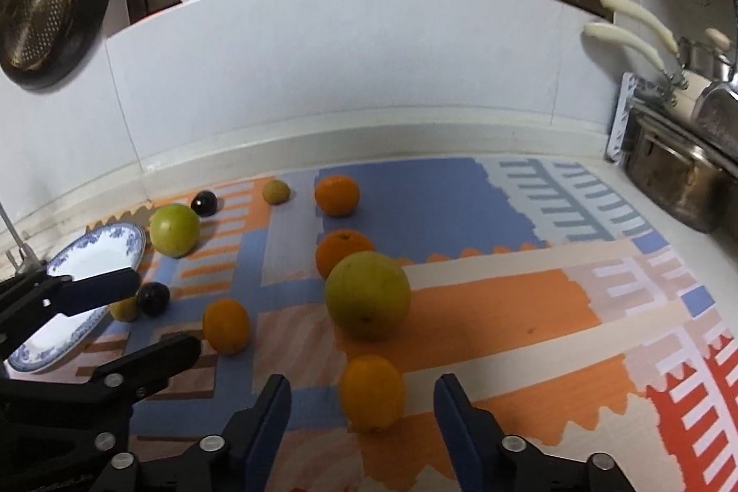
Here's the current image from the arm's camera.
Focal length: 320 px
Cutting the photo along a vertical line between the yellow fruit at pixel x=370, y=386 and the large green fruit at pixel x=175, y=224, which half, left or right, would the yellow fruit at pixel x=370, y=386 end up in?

right

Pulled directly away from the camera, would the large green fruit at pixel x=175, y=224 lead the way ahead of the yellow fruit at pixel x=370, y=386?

yes

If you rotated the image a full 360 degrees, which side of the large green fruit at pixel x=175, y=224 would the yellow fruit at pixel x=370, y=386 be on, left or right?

right

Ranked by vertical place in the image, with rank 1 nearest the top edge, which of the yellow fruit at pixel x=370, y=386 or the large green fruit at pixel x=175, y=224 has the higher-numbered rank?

the yellow fruit

